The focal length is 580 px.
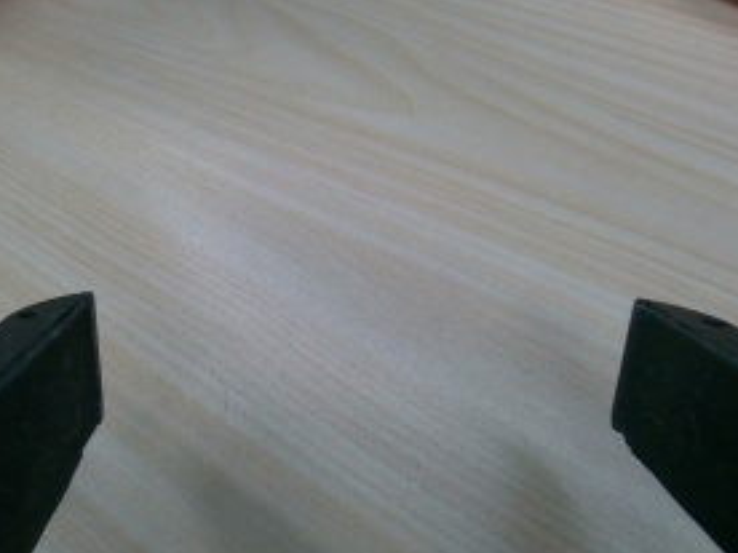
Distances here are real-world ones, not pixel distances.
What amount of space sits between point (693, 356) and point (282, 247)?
0.297ft

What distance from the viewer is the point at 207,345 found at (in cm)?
12.6

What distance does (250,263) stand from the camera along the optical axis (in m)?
0.139

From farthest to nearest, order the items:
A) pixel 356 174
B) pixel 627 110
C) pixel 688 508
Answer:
pixel 627 110
pixel 356 174
pixel 688 508

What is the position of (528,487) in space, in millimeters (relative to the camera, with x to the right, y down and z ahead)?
(30, 41, 116)

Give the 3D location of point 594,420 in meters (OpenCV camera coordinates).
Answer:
(0.045, 0.029, 0.124)

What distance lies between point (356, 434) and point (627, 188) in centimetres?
9.8

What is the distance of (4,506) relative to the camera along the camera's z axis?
5.9cm

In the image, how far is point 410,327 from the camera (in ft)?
0.437

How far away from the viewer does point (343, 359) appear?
127mm

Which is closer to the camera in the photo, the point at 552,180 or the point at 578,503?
the point at 578,503

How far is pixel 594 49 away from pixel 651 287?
0.089 m

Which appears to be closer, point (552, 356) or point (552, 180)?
point (552, 356)

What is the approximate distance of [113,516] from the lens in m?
0.106

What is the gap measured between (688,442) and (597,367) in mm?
51

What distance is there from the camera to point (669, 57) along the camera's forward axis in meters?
0.191

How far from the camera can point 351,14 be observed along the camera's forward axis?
196mm

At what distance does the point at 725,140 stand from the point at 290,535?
0.510 ft

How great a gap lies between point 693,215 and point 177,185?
133 millimetres

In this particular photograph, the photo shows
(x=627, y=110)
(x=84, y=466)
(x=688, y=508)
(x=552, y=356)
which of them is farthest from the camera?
(x=627, y=110)

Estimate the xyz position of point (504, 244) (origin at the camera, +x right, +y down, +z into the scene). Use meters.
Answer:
(0.032, -0.008, 0.147)

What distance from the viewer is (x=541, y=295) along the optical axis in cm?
14.0
